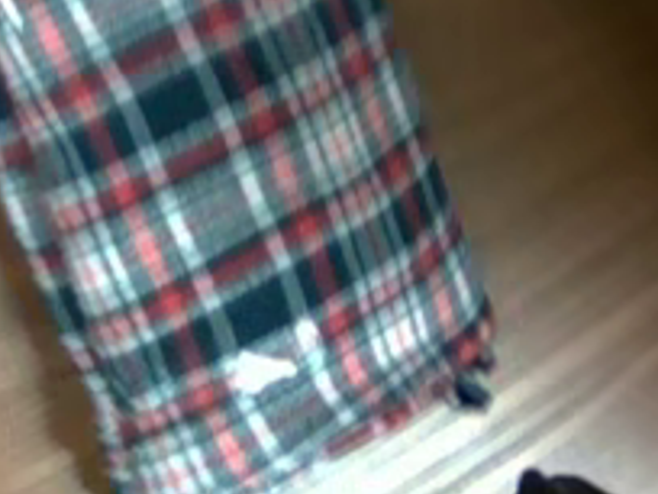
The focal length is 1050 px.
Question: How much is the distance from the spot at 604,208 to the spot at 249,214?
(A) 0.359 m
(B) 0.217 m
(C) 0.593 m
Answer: B

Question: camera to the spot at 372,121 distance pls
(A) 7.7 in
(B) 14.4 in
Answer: B

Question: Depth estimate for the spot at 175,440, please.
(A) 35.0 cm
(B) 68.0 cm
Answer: A

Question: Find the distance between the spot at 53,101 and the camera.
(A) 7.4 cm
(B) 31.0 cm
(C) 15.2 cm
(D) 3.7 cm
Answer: B

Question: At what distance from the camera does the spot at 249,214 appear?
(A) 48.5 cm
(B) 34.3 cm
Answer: B

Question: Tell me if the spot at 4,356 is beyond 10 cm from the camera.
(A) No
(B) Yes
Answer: B

